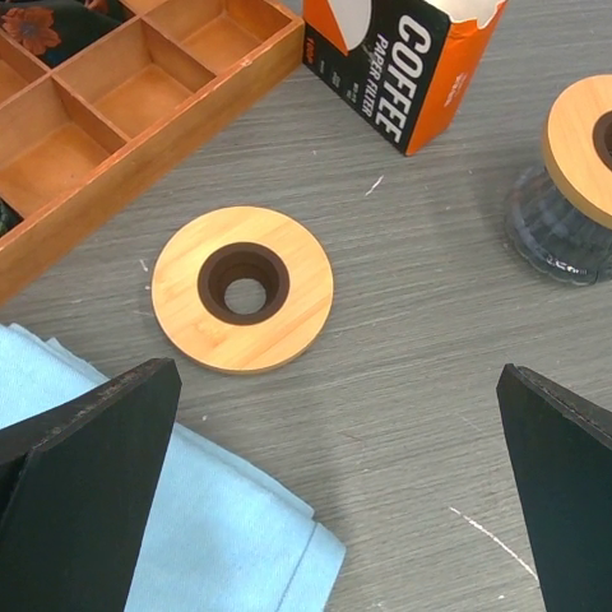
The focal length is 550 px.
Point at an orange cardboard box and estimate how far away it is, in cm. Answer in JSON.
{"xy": [390, 50], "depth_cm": 38.6}
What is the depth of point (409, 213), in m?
0.435
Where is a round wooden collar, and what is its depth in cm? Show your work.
Pixel: (241, 242)
Edges: (181, 350), (304, 228)
Span in pixels = sqrt((304 - 181)^2 + (350 - 228)^2) = 173 px
Physical span ≈ 11.8 cm
Depth = focal length * physical span / span in pixels = 550 * 11.8 / 173 = 37.5 cm
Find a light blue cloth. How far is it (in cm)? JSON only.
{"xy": [241, 555], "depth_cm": 28.4}
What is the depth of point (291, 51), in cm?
45.2
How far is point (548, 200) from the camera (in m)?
0.383
